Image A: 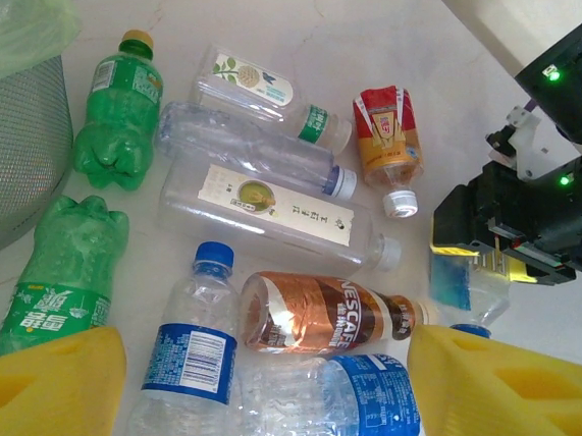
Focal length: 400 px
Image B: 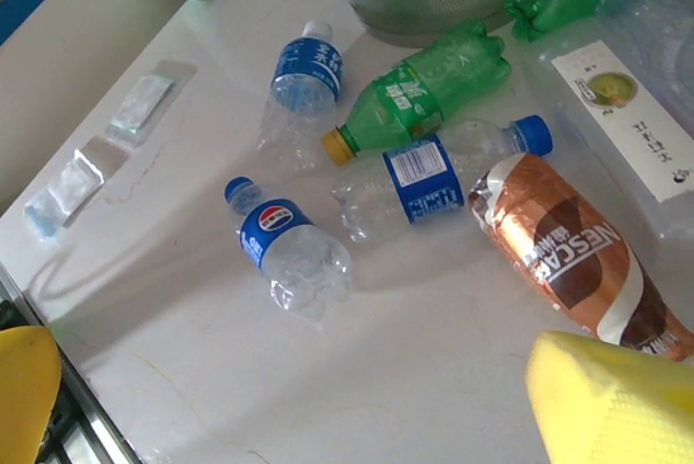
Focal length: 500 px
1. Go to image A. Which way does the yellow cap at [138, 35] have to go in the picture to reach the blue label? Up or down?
Down
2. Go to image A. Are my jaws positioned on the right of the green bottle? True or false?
True
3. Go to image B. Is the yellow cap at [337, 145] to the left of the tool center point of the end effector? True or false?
False
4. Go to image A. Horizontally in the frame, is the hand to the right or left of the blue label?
Right
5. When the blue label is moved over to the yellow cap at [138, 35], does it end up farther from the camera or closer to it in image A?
Farther
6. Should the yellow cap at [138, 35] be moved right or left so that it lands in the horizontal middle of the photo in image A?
Right
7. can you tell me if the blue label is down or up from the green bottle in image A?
Down
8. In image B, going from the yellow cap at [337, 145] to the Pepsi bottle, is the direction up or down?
Down
